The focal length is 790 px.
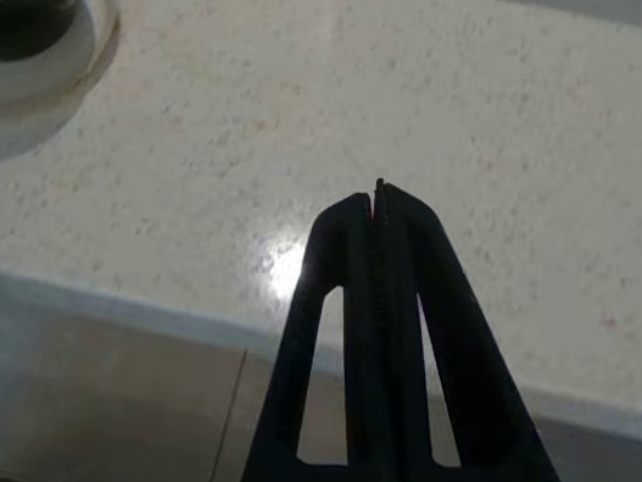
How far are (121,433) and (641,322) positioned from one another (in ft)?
3.14

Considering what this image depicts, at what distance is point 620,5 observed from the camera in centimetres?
38.0

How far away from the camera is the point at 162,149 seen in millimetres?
348

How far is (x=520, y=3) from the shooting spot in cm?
38.2

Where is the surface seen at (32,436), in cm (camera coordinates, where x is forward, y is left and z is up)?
(113.6, 42.2, -28.4)

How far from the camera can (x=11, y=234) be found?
32.9 cm

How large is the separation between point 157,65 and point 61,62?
4.6 centimetres

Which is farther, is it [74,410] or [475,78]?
[74,410]

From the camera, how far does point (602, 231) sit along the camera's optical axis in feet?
1.08

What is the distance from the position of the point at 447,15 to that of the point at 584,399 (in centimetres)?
19.2

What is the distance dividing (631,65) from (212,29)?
19.8 cm

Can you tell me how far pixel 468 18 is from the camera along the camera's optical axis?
14.87 inches

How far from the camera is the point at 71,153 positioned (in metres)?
0.35

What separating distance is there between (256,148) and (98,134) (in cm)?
7.2

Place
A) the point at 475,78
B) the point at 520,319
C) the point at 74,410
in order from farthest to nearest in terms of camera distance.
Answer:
1. the point at 74,410
2. the point at 475,78
3. the point at 520,319

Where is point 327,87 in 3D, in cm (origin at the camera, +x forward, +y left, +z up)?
(36.2, -0.3, 7.1)

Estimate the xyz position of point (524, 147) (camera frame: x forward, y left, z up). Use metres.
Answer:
(0.346, -0.090, 0.042)

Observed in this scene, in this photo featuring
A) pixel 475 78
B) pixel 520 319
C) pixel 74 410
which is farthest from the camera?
pixel 74 410

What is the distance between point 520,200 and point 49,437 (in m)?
0.98

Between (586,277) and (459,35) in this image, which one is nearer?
(586,277)

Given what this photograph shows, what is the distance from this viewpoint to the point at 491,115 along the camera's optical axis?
1.160 feet

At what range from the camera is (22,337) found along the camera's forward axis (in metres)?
1.19

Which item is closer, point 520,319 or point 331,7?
point 520,319
